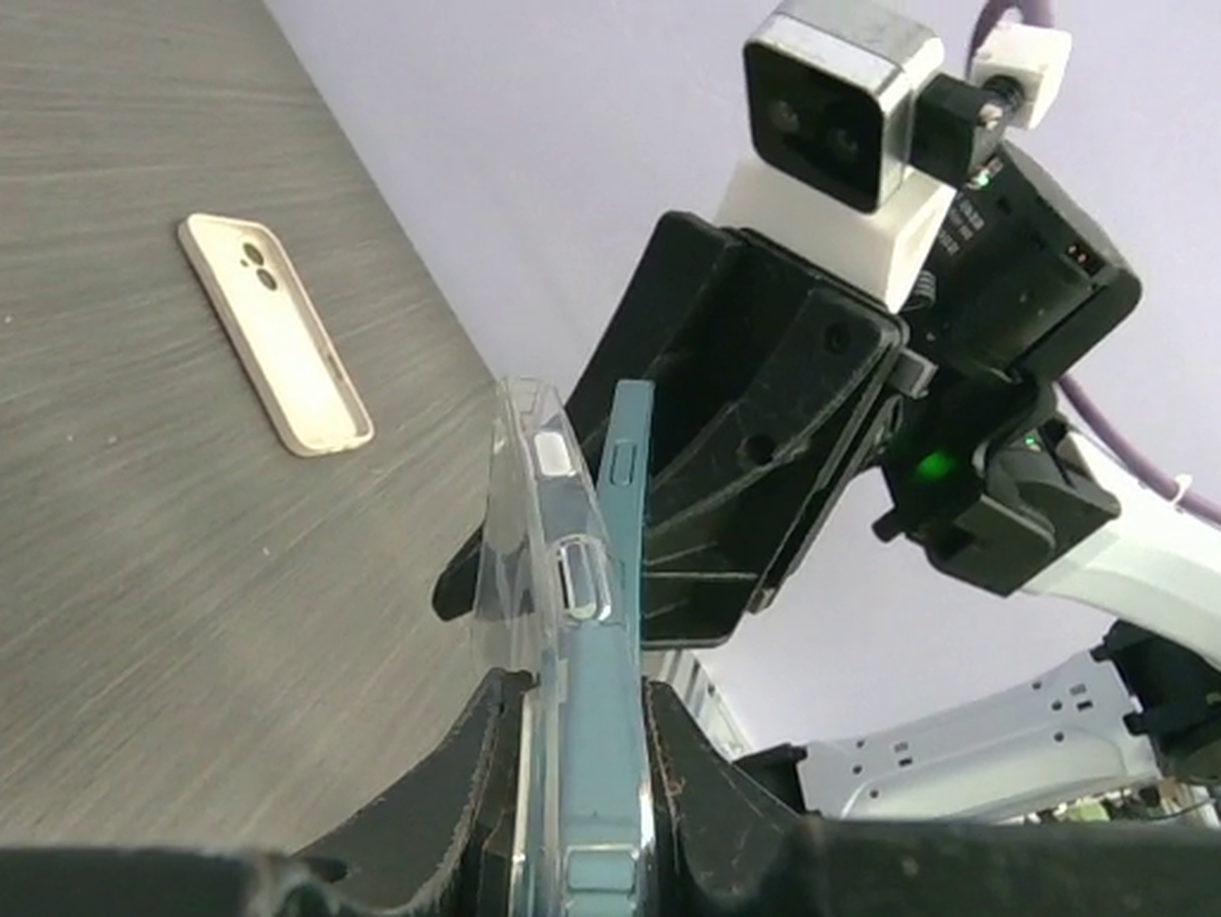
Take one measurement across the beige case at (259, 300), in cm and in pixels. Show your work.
True size ≈ 15.8 cm
Endpoints: (218, 217), (336, 453)
Apparent size = √((336 - 218)² + (453 - 217)²) = 264 px
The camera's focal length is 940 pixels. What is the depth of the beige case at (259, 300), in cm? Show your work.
Depth = focal length · true size / apparent size = 940 · 15.8 / 264 = 56.3 cm
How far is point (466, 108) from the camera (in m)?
0.767
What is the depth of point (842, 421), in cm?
24.0
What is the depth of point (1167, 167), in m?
0.673
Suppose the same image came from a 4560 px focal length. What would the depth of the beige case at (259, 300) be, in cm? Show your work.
Depth = focal length · true size / apparent size = 4560 · 15.8 / 264 = 272.9 cm
